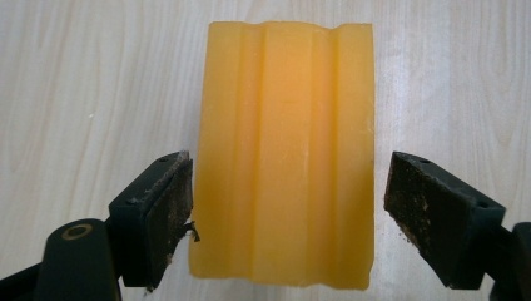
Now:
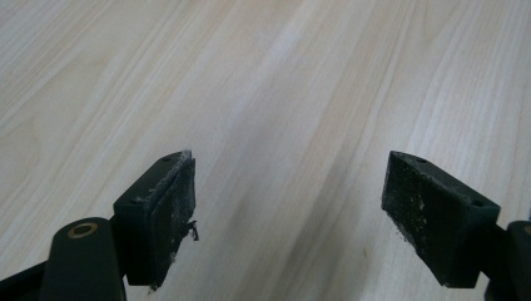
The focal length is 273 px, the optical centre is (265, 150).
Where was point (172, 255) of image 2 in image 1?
on the gripper
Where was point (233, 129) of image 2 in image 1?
out of view
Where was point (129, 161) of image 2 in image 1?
out of view
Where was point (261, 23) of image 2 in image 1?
out of view
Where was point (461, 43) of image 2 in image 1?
out of view
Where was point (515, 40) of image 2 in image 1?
out of view
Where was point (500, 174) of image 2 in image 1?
out of view
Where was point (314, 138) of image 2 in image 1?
out of view
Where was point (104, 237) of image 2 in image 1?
on the gripper
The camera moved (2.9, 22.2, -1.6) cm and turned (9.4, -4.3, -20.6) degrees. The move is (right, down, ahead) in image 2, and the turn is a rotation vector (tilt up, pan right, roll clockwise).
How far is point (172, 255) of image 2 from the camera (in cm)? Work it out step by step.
Match in image 1: it moves with the camera, so can't triangulate
Depth: about 7.9 cm
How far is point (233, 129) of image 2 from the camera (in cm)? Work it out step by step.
Match in image 1: out of view, so can't triangulate
Depth: about 14.8 cm
